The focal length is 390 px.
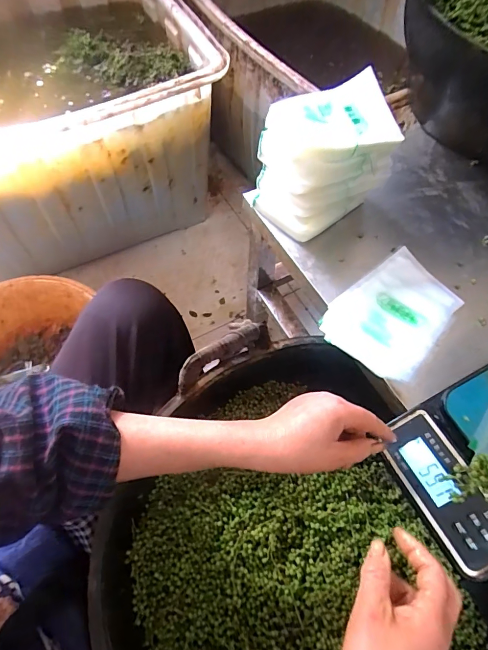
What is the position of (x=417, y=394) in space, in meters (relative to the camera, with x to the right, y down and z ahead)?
(0.196, 0.078, 0.440)

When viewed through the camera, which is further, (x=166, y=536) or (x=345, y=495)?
(x=345, y=495)

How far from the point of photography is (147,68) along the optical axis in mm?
895

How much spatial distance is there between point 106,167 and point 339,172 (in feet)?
1.797

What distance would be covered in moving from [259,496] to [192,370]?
0.600 ft

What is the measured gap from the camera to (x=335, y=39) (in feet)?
4.033

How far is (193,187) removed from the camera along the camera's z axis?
101.9 centimetres

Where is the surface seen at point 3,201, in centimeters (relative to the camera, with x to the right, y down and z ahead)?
(-46.8, -24.1, 76.2)

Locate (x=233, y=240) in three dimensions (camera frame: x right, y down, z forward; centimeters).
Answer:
(-3.3, -25.6, 118.7)

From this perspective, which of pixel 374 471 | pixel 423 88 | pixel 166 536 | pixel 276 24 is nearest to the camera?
pixel 166 536

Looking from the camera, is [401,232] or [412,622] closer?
[412,622]

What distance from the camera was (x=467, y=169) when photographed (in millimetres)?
647

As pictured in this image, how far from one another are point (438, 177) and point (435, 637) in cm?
61.4

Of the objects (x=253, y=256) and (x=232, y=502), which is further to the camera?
(x=253, y=256)

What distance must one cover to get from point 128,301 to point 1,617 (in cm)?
29.9

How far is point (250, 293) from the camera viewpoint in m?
0.832

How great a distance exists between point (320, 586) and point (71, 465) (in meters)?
0.325

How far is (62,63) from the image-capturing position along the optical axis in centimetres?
92.8

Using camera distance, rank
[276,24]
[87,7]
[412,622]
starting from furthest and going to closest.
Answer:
[276,24], [87,7], [412,622]

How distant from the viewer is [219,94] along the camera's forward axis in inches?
41.45

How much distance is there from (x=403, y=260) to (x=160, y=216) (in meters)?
0.695

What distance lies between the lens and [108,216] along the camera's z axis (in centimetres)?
92.5

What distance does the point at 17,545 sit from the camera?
0.356m
